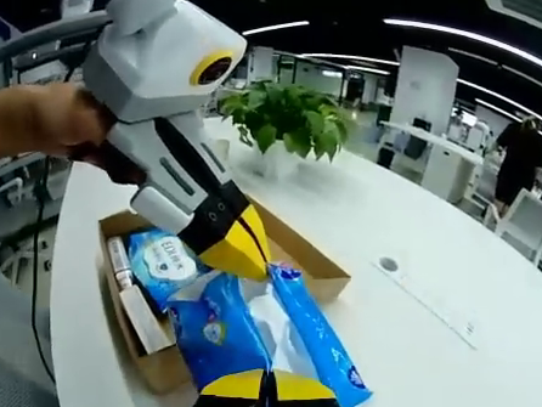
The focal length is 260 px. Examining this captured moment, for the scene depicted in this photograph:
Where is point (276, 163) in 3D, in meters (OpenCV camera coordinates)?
(0.016, -0.118, 0.750)

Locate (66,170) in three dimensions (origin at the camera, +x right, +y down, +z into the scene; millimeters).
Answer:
(-1893, -410, 1844)

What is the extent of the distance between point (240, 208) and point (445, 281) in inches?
19.20

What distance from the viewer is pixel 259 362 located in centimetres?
10.8

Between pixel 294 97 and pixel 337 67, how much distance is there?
6.184m

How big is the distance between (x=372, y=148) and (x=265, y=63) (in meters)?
3.716

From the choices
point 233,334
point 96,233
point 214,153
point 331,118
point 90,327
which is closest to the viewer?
point 233,334

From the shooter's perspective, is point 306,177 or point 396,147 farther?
point 396,147

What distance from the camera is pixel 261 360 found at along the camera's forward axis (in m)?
0.109

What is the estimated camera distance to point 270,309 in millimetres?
139

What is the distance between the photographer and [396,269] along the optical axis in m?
0.453

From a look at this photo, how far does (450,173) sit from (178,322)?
319.4 centimetres

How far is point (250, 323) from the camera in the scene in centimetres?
12.5

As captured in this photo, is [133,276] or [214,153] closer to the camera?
[214,153]

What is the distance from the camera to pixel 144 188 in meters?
0.118

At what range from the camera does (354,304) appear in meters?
0.366

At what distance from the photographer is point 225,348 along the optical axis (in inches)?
4.64

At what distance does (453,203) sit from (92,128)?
362.7 centimetres

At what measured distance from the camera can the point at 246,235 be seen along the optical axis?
6.08 inches

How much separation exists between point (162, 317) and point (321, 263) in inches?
10.02

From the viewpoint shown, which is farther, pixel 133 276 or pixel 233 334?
pixel 133 276

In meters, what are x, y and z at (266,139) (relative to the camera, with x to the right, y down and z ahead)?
(-0.010, -0.160, 0.622)

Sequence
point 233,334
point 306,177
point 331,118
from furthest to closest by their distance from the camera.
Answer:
point 306,177 > point 331,118 > point 233,334
